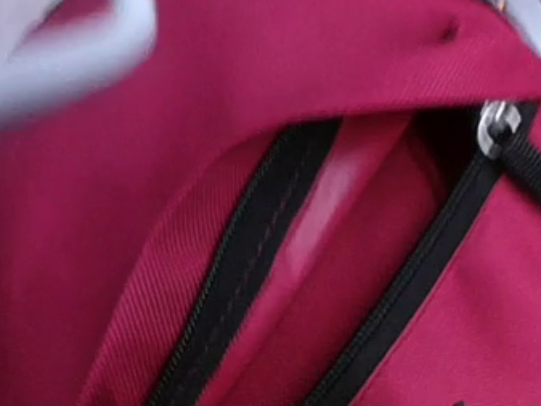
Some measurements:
Operator: Okay, how far behind the surface at x=297, y=329 does the surface at x=236, y=71 sit? Measure in millimetres.
Robot: Approximately 22 mm.
Operator: how far away is the surface at x=500, y=77 from the camera in this shot
Measure in millimetres.
Robot: 140 mm, roughly.
Operator: How far is the surface at x=236, y=71 located from the surface at x=297, y=329? Measure in millimetres.
Robot: Roughly 77 mm in a straight line.
Operator: The surface at x=352, y=32 and the surface at x=331, y=352: which one is nearer to the camera?
Robot: The surface at x=331, y=352 is nearer the lens.
